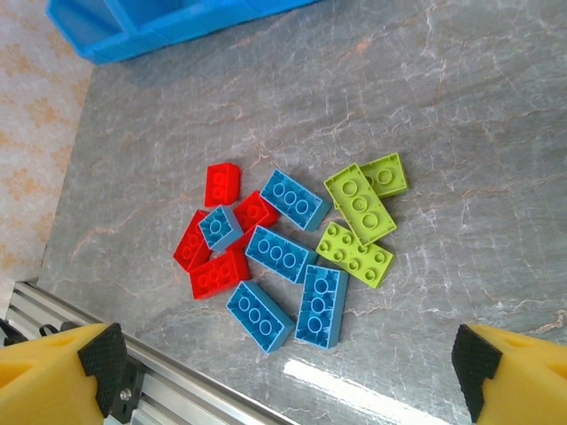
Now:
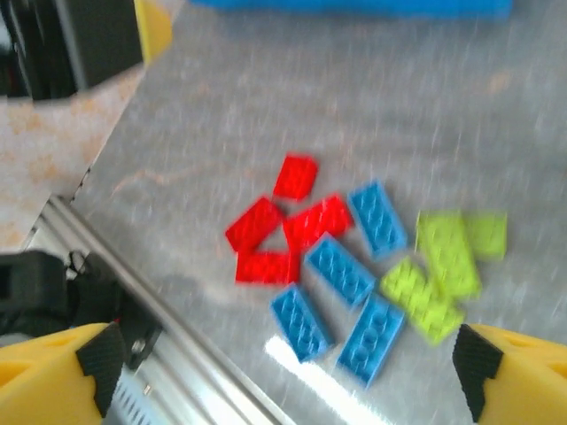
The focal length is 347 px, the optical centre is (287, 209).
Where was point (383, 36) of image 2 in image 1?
[263, 38]
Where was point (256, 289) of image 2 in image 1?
[214, 298]
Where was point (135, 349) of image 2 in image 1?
[122, 398]
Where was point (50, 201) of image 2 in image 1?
[16, 289]
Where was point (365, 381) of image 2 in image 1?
[325, 345]
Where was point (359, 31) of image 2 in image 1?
[243, 41]
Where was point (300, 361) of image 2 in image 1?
[267, 351]
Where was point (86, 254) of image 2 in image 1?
[59, 326]
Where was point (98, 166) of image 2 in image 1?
[53, 239]
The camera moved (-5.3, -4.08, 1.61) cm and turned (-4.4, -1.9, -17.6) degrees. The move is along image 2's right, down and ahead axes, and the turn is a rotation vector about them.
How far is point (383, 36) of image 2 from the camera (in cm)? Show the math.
Match in image 1: (263, 38)
Lens distortion: small
Without the rotation = (263, 38) rotated by (4.4, 1.9, 17.6) degrees = (333, 6)
Shift in x = 333 - 383 = -50 px
Pixels from centre = 333 - 287 = 46 px
Depth = (focal length × move right - pixels from centre × move ahead) / shift = (347 × (-5.3) - 46 × 1.61) / (-50) = (-1839.1 - 74.06) / (-50) = -1913.16 / (-50) = 38.3 cm
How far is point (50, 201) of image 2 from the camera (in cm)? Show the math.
Match in image 1: (16, 289)
Lens distortion: small
Without the rotation = (16, 289) rotated by (4.4, 1.9, 17.6) degrees = (28, 179)
Shift in x = 28 - 50 = -22 px
Pixels from centre = 28 - 287 = -259 px
Depth = (focal length × move right - pixels from centre × move ahead) / shift = (347 × (-5.3) - (-259) × 1.61) / (-22) = (-1839.1 - (-416.99)) / (-22) = -1422.11 / (-22) = 64.6 cm
